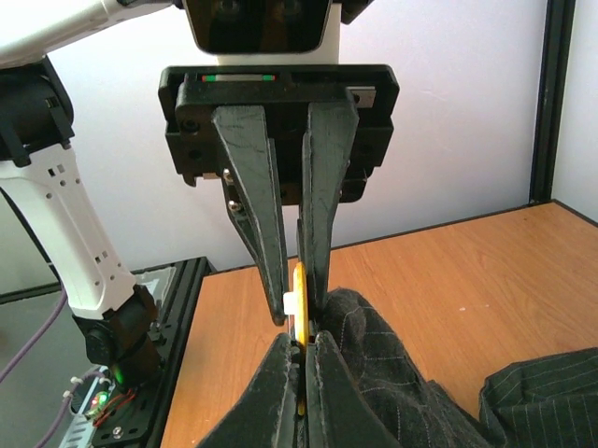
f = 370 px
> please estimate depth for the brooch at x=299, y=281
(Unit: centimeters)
10.9
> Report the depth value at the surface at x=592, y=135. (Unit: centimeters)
62.0
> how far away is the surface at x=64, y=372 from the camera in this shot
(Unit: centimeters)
56.4
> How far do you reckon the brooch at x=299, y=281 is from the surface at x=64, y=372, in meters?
0.623
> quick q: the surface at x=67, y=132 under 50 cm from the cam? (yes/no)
Yes.
